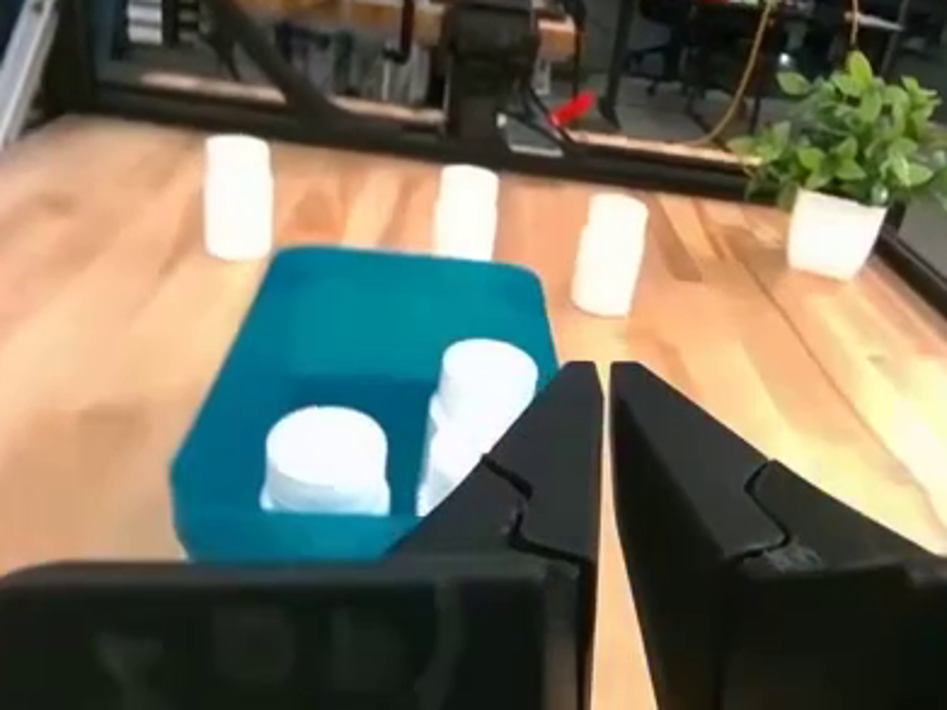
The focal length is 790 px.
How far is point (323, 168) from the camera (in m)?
0.660
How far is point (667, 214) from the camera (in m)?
0.695
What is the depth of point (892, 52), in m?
3.899
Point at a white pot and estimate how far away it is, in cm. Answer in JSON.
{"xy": [831, 236], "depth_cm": 59.4}
